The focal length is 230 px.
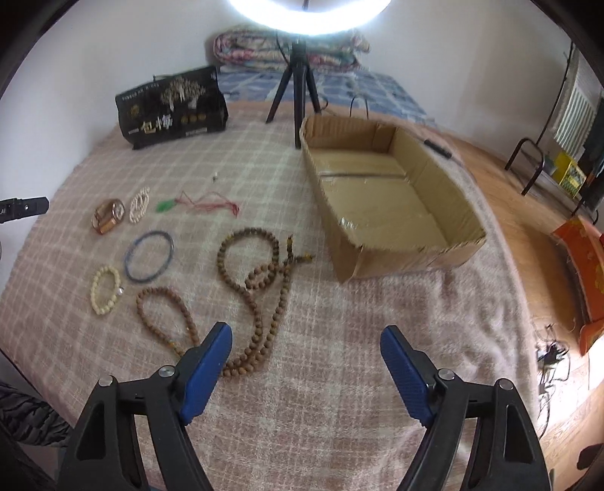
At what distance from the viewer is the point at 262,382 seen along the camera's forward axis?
169mm

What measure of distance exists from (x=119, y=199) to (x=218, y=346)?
0.350 meters

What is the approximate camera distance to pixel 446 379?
0.062 m

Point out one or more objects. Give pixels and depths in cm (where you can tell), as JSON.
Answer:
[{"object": "cardboard box", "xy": [468, 242]}, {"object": "blanket", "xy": [340, 378], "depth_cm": 17.4}, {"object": "brown bead strand", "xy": [257, 287]}]

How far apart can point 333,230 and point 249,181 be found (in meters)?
0.170

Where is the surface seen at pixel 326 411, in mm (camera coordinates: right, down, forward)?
(18, 119, 159)

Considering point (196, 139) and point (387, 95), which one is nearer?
point (196, 139)

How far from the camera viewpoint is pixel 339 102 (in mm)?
571

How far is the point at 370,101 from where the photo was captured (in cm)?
62.0

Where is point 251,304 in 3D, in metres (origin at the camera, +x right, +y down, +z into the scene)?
(-0.047, 0.037, 0.202)

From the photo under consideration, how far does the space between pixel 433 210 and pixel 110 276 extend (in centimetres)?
42.6

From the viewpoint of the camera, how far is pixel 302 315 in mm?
203

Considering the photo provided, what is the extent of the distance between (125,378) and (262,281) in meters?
0.173

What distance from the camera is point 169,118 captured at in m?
0.342

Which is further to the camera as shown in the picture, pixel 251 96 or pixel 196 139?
pixel 251 96

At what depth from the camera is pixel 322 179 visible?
29.9 cm

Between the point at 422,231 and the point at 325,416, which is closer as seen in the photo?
the point at 325,416

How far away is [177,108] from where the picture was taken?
0.330m
